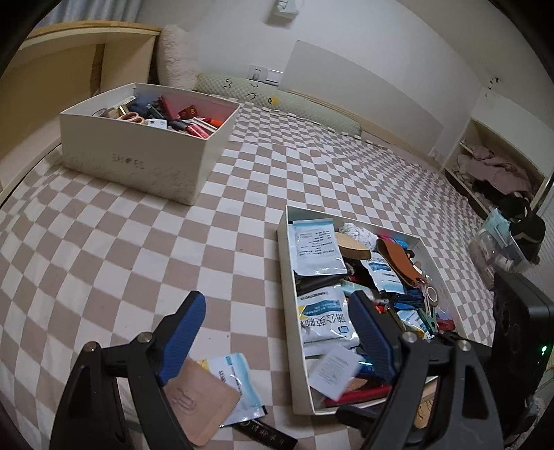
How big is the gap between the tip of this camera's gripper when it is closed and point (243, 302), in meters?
0.113

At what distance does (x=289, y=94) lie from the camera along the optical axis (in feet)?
2.910

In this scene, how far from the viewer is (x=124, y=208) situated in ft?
0.823

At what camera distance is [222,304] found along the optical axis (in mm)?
219

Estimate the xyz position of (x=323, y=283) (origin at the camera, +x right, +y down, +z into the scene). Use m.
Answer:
(0.056, 0.053, 0.236)

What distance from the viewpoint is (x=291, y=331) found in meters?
0.197

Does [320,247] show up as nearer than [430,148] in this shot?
Yes

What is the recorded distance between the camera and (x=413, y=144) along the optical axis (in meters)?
1.160

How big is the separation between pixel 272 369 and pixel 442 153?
182.9 cm

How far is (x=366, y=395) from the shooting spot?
0.149m

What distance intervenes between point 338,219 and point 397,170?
0.733 meters

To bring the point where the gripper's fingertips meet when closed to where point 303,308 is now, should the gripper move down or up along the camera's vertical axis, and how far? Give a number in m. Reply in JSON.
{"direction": "down", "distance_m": 0.043}

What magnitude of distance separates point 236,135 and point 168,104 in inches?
8.49

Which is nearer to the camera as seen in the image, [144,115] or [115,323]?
[115,323]

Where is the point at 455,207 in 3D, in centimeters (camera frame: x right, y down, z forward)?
(99.5, -16.5, 84.6)

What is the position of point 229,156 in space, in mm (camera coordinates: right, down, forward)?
(-105, -185, 458)

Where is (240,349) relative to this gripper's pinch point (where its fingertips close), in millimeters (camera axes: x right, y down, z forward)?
(-34, 77, 59)

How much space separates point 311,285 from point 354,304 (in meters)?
0.134

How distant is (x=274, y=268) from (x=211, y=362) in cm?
15.1

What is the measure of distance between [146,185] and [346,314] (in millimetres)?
330

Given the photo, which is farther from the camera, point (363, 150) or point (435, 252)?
point (363, 150)

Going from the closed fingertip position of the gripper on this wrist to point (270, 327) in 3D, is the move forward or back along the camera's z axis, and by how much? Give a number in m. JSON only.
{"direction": "forward", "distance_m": 0.088}

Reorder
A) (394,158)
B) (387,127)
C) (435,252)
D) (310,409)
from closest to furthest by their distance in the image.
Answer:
(310,409) < (435,252) < (394,158) < (387,127)

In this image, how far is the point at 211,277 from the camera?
0.779 feet

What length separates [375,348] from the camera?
0.074m

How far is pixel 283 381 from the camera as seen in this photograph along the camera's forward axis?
0.177 metres

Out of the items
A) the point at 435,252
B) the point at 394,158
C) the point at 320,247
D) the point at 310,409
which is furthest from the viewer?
the point at 394,158
